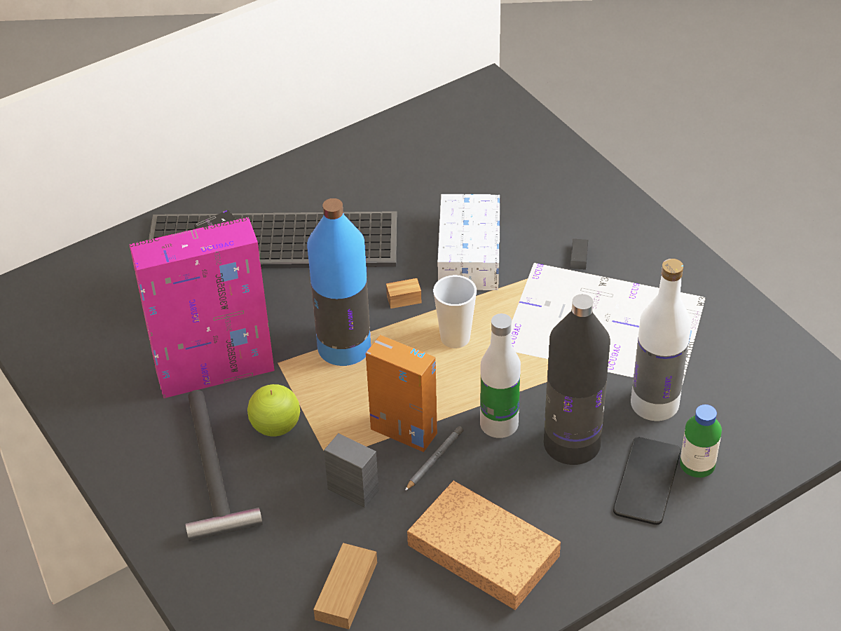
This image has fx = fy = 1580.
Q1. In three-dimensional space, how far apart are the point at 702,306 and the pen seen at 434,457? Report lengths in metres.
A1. 0.55 m.

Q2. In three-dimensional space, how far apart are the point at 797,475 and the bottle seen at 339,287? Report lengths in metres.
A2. 0.75 m.

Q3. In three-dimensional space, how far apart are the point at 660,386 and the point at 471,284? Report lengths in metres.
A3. 0.35 m.

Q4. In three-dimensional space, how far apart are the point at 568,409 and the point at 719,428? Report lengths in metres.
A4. 0.23 m.

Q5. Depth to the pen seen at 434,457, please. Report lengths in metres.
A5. 2.41 m.

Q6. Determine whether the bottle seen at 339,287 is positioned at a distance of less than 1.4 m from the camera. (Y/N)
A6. N.

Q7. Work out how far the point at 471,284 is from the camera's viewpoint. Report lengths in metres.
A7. 2.53 m.

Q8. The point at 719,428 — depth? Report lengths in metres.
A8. 2.33 m.

